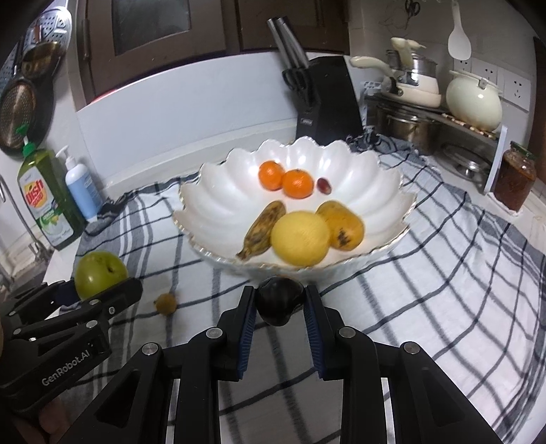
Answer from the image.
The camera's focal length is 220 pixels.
Please report how much more distance separates the camera from the surface at (351, 90) than from the plum at (279, 304).
Answer: Approx. 306 mm
The surface at (121, 134) is how far from the camera?
Answer: Approx. 370 mm
Determine whether the surface at (358, 79) is positioned farther from the camera than the surface at (223, 370). Write 1 for yes and 0 for no.
Answer: 1
Check whether the distance from the camera to the surface at (269, 225) exceeds 500 mm. Write 1 for yes and 0 for no.
Answer: 0
